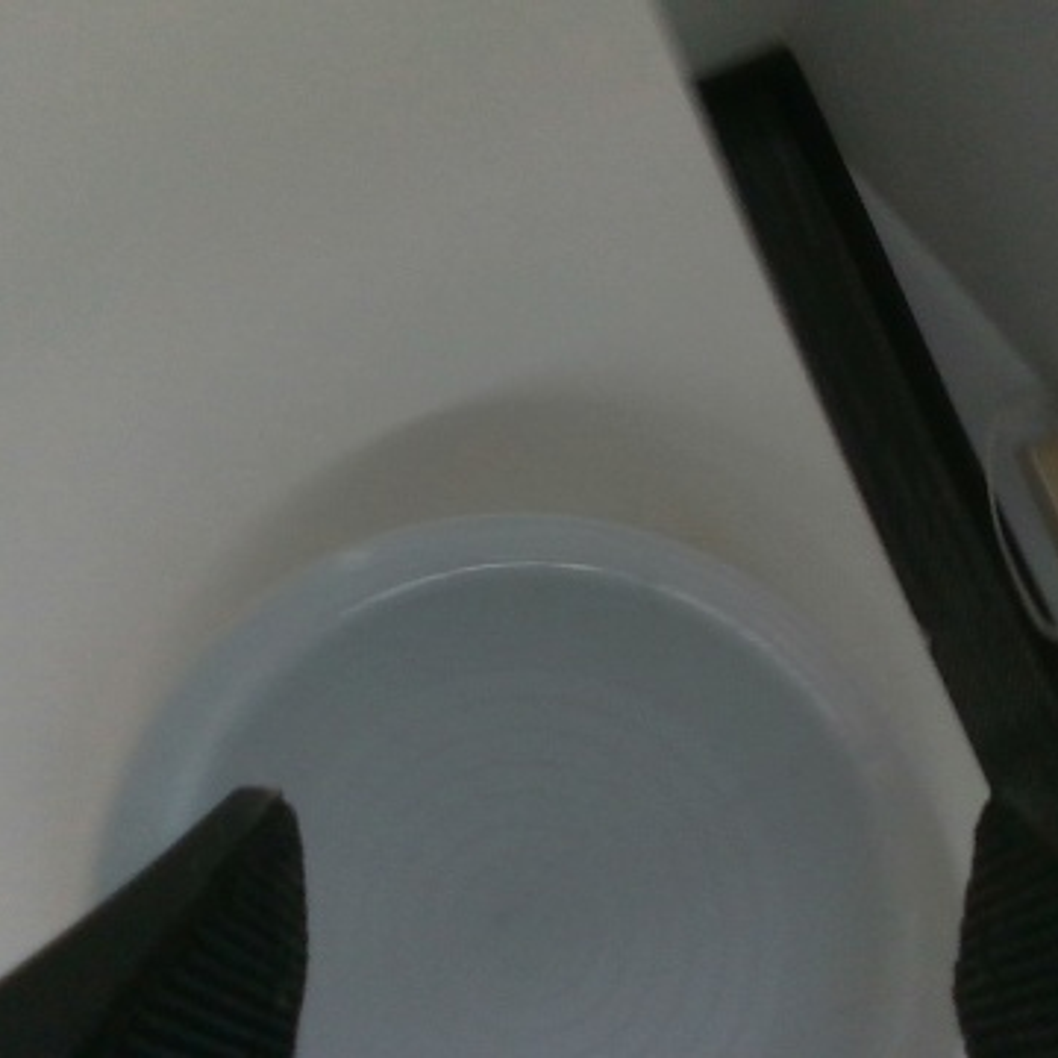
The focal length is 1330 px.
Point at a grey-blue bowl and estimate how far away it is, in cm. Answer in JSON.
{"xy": [536, 768], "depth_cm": 29.3}
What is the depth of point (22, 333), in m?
0.310
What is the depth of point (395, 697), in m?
0.296
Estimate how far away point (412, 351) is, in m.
0.299
